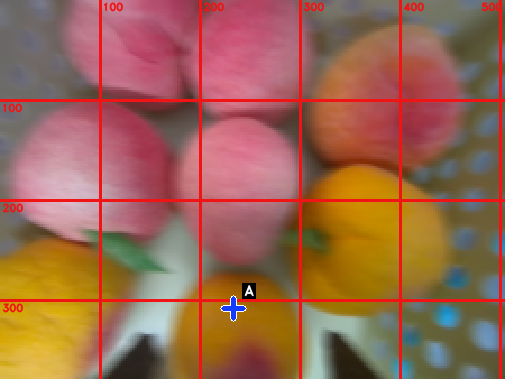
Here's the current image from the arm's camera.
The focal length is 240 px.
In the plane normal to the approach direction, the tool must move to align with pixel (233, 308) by 0.003 m left and 0.007 m up.
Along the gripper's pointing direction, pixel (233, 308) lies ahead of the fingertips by 0.011 m.
